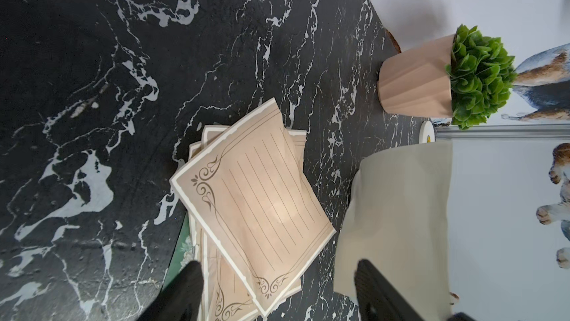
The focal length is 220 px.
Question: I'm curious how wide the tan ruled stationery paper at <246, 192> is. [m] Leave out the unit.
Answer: 0.117

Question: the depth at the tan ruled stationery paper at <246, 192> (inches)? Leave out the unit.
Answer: 8.2

